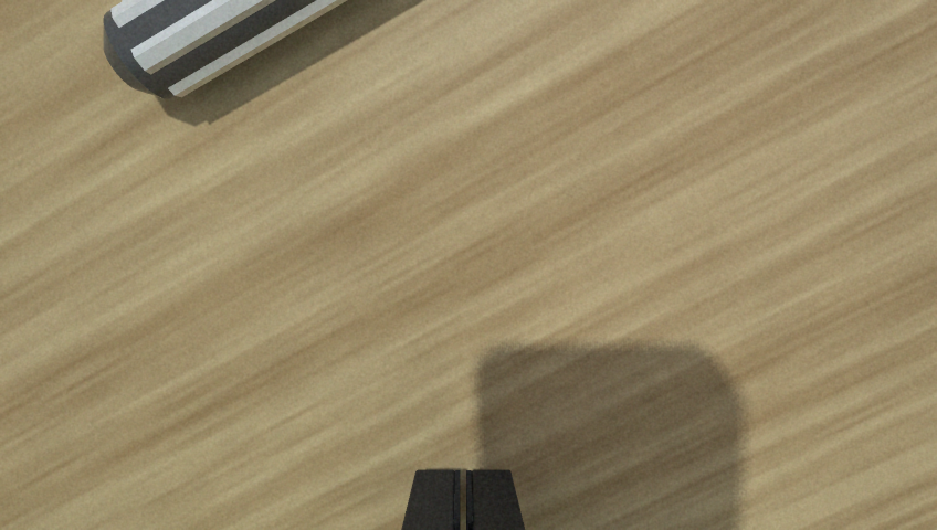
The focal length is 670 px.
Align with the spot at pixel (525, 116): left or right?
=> Right.
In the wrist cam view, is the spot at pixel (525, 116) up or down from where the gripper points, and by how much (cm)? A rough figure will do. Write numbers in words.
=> Up by seven centimetres.
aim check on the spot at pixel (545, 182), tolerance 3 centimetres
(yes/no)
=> No.
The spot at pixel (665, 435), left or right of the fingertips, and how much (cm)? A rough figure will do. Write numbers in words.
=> Right by four centimetres.
